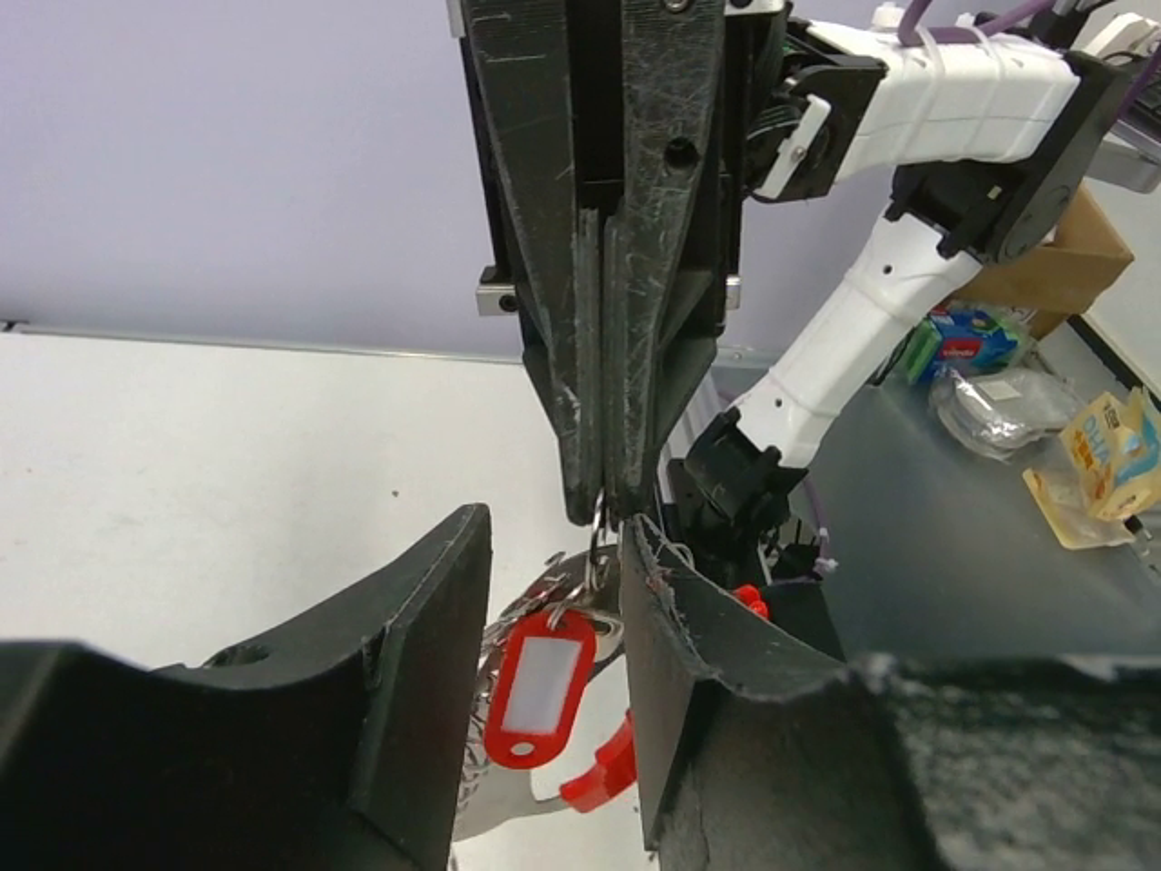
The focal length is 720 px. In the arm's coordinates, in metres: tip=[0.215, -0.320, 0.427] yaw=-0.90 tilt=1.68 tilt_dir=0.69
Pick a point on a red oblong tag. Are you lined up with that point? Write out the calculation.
Red oblong tag: at (543, 686)
Going straight down, the gripper lands at: (541, 599)
Error right in the image ≈ 0.003 m
Error up in the image ≈ -0.011 m
Image right, in the arm's axes = (cos(yaw), sin(yaw)) = (cos(-0.90), sin(-0.90)) = (0.622, -0.783)
Image up, in the arm's axes = (-sin(yaw), cos(yaw)) = (0.783, 0.622)
Move = error right × image right + error up × image up = 0.003 × (0.622, -0.783) + (-0.011) × (0.783, 0.622) = (-0.007, -0.009) m
Target = tip + move = (0.215, -0.320) + (-0.007, -0.009) = (0.208, -0.329) m
Length of the move = √((-0.007)² + (-0.009)²) = 0.011 m
Lined up (within 0.02 m)? 0.011 < 0.02, so yes
